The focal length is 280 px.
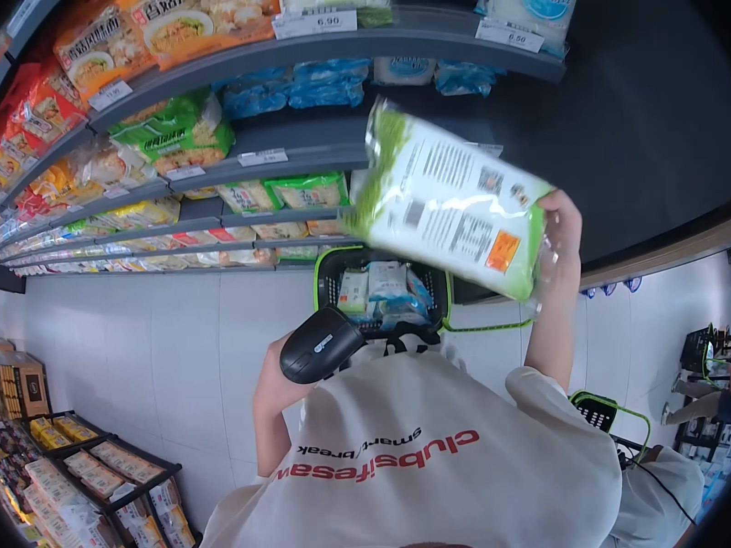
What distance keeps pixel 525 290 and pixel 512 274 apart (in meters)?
0.032

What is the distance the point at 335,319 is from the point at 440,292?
0.883 metres

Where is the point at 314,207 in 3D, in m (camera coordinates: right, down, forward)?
(-0.152, -0.198, 0.803)

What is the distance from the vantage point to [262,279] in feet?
5.062

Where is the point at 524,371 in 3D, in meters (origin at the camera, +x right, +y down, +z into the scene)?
(0.225, 0.138, 0.330)

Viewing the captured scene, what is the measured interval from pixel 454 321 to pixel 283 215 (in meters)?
1.135

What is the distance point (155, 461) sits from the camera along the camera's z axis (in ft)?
4.459

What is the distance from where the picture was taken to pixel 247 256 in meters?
1.243

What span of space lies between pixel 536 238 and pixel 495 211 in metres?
0.077

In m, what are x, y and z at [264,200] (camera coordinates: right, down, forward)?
(-0.299, -0.217, 0.768)

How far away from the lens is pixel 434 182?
0.240 m

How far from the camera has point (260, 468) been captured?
0.336 metres

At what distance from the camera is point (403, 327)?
1048 mm

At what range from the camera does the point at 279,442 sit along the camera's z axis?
0.346m

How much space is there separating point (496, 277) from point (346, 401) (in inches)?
10.71

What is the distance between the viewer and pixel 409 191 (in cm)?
24.3

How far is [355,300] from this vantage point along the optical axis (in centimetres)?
122.4

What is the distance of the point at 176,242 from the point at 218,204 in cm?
44.5
